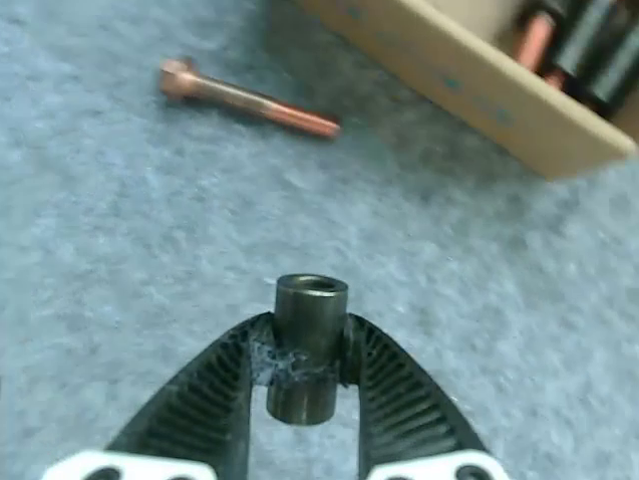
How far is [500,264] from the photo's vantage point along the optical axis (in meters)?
0.185

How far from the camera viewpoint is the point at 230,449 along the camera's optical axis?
0.266 feet

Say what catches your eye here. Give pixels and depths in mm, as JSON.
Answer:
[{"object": "sleeve", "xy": [311, 296], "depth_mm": 107}]

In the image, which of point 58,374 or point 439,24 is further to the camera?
point 58,374

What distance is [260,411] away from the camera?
0.187 m

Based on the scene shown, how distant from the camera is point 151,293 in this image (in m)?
0.191

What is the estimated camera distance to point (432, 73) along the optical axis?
0.550 feet

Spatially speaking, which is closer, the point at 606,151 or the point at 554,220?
the point at 606,151

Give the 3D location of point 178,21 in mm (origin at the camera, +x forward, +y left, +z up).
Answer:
(196, 60, 93)

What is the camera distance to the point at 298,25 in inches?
7.63

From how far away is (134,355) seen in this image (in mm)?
190

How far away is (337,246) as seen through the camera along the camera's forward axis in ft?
0.618

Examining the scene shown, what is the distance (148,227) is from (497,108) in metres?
0.145

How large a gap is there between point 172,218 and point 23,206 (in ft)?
0.207

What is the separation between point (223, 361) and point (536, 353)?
137 millimetres

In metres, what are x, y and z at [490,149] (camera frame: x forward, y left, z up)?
(0.188, -0.071, 0.038)

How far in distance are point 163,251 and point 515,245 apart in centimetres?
14.6
